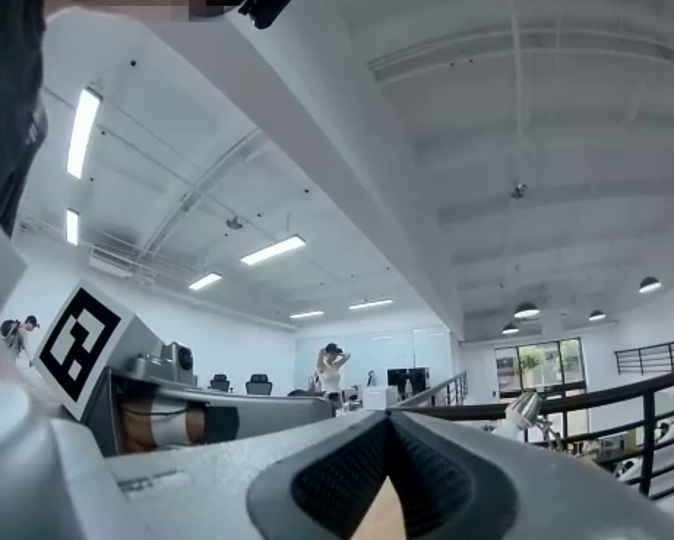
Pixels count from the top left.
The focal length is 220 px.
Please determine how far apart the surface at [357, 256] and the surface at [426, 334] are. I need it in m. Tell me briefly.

Around 2.74 meters, point to point.

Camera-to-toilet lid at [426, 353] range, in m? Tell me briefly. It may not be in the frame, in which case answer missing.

missing

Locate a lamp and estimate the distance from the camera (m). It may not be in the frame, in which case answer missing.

[521, 407], 0.25 meters

